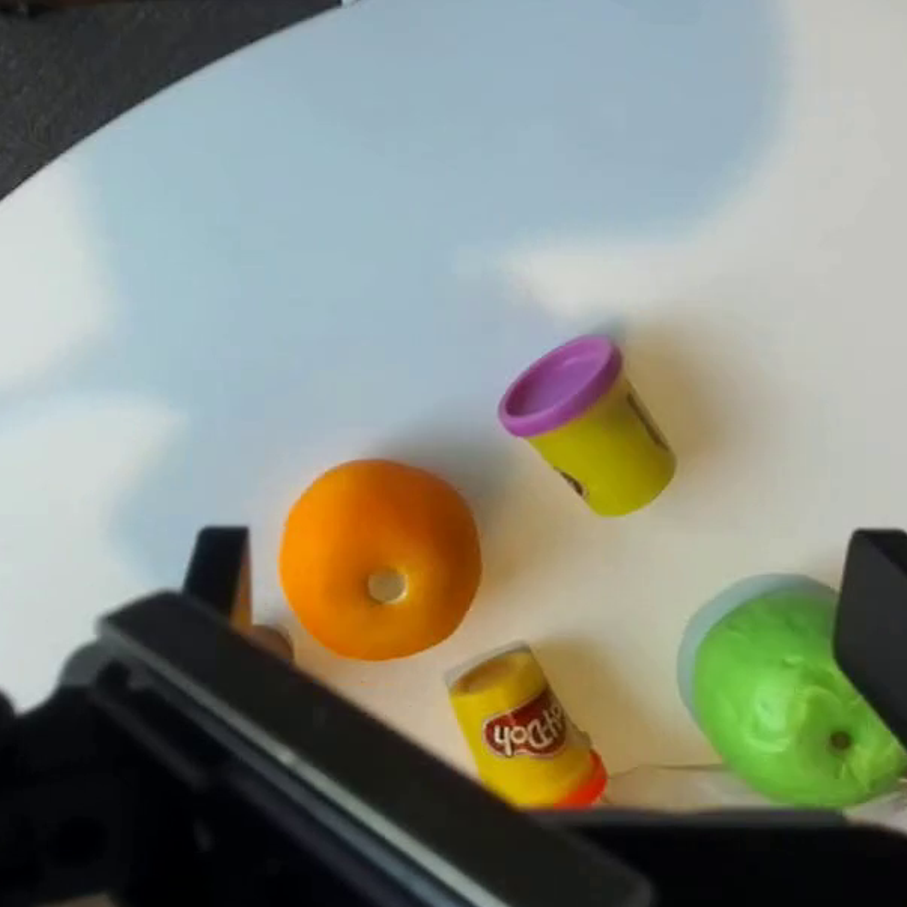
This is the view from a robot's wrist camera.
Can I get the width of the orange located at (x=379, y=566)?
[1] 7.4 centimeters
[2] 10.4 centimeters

1

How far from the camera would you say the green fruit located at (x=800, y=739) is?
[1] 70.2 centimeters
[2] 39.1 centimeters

2

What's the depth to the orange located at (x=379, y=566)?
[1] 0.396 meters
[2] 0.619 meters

1

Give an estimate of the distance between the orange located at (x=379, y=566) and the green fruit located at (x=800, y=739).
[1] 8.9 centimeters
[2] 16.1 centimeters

2

